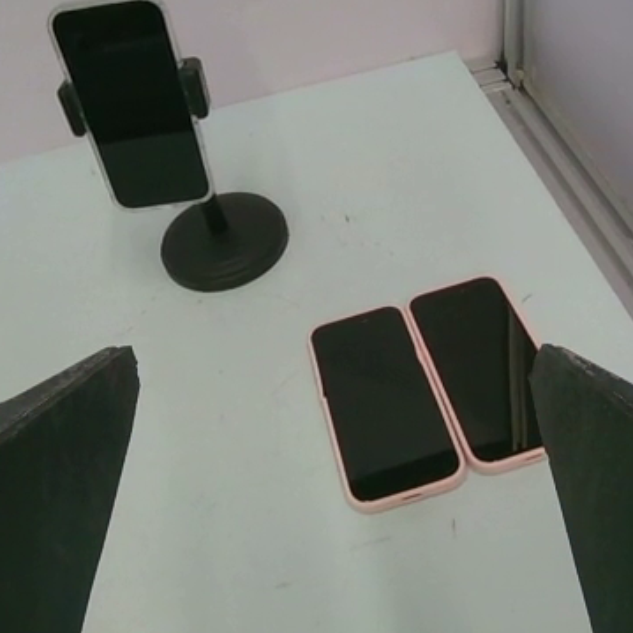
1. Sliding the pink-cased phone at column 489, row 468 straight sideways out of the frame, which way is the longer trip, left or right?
left
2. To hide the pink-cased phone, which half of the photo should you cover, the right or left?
right
